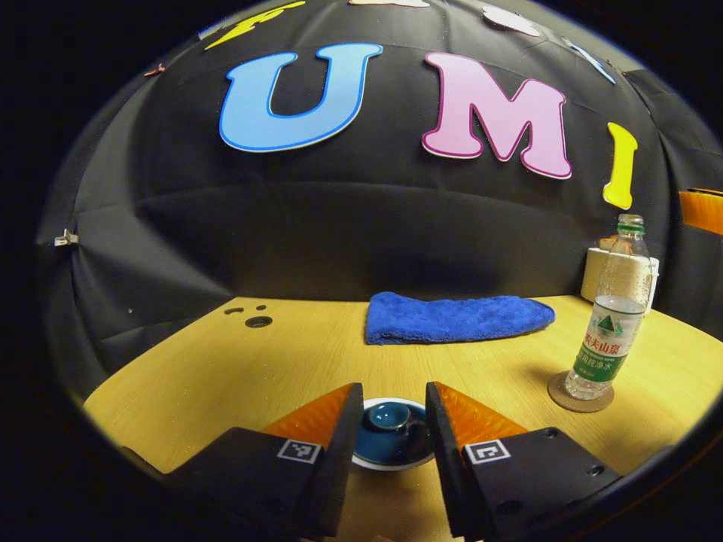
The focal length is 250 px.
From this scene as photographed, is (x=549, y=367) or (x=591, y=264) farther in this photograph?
(x=591, y=264)

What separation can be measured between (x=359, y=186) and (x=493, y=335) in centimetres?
37.2

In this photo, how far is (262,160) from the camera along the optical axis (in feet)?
1.235

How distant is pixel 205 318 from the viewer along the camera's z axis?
435 millimetres

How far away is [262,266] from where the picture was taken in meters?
0.501

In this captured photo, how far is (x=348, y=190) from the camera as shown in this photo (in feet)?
1.338

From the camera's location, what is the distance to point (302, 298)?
0.542 meters

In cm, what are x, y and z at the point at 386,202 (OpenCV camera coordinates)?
(4.4, -14.2, 41.4)

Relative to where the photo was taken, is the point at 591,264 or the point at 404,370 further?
the point at 591,264

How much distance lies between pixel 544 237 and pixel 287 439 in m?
0.585

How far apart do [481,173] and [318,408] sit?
1.540 feet

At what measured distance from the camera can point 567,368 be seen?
208mm

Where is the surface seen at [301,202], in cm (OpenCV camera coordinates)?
(-11.4, -14.4, 42.1)

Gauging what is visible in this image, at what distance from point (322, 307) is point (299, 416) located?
0.436 meters

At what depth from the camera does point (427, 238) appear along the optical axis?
442mm

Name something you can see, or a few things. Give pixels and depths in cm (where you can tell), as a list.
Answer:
- clear water bottle [607, 331]
- wooden table [223, 376]: 24.0 cm
- folded blue cloth [456, 318]: 39.7 cm
- round brown coaster [581, 406]
- dark teal lid [388, 436]: 12.1 cm

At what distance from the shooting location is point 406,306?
1.487ft

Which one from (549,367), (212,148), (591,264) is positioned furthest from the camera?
(591,264)
